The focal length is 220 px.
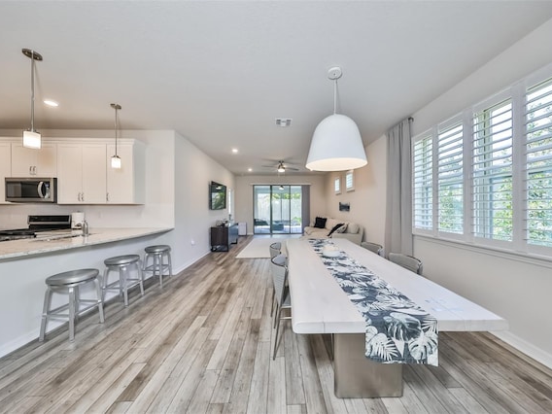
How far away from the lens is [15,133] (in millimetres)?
4052

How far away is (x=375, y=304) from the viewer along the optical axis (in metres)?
1.16

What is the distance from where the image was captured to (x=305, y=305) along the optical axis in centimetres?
116

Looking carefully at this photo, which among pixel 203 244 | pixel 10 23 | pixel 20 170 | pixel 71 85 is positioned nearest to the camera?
pixel 10 23

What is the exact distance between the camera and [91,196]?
370 cm

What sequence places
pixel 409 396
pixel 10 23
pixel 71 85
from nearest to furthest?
pixel 409 396 < pixel 10 23 < pixel 71 85

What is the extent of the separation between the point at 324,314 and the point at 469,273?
2.19 m

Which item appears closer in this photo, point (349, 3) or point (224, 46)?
point (349, 3)

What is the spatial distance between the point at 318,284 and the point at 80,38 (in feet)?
8.79

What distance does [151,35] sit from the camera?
5.87 feet

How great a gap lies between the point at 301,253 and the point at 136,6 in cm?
244

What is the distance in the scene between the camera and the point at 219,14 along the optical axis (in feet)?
5.20

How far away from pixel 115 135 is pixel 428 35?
4650 mm

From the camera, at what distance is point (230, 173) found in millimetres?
8630

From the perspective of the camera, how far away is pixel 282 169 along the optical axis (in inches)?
252

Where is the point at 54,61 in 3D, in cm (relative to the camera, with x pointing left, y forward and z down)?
(205, 214, -136)

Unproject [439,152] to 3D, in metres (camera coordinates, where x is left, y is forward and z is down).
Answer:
(-2.07, 2.67, -0.69)

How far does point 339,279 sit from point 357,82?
2094 mm

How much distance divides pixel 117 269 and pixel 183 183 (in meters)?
1.98

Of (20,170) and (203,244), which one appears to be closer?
(20,170)

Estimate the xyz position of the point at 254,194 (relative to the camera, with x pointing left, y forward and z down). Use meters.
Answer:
(0.91, 9.52, -0.52)

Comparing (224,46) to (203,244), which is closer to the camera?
(224,46)

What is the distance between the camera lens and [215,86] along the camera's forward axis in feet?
8.17
